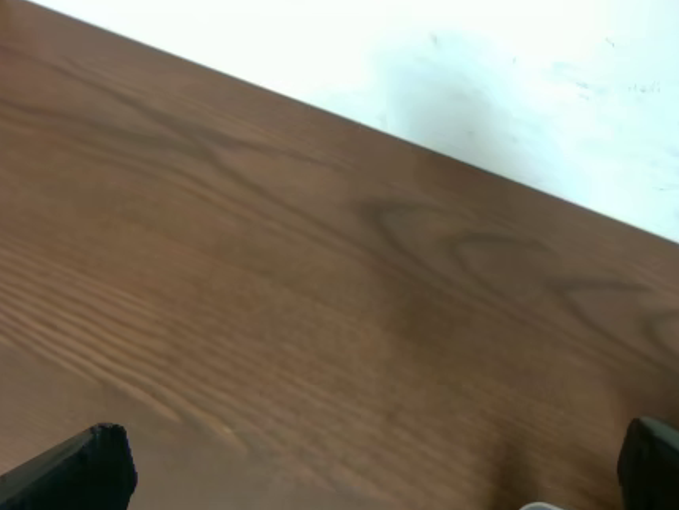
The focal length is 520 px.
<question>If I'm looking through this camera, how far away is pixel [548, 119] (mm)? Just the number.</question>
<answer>463</answer>
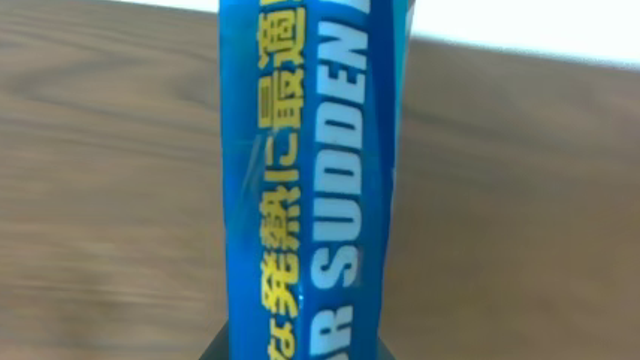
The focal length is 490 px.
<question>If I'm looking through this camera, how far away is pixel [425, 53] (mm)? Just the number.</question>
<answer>464</answer>
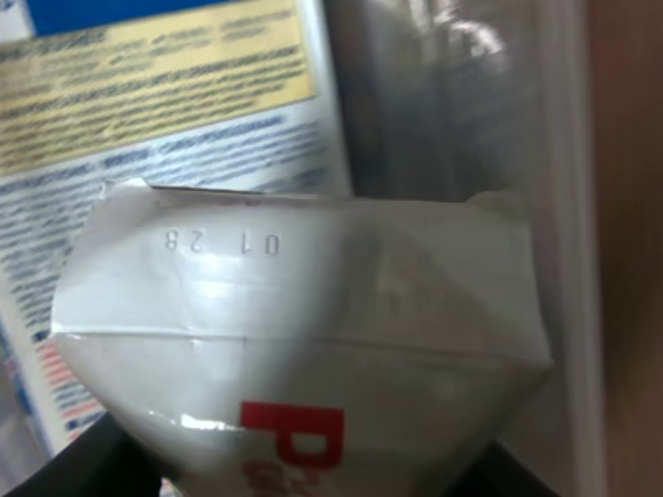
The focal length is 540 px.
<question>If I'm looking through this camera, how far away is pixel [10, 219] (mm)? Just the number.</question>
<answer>124</answer>
